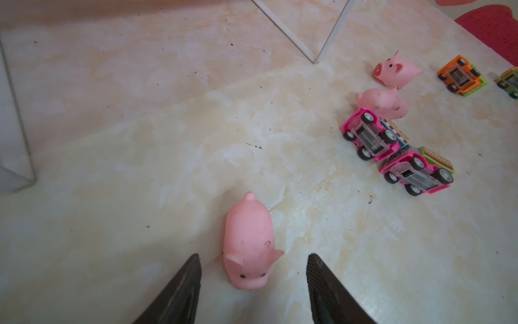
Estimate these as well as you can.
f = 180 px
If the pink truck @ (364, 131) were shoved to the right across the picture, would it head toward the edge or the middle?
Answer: The edge
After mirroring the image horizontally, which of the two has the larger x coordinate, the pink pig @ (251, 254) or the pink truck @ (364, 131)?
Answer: The pink pig
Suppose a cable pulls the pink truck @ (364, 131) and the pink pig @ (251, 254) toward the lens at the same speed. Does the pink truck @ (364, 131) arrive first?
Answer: No
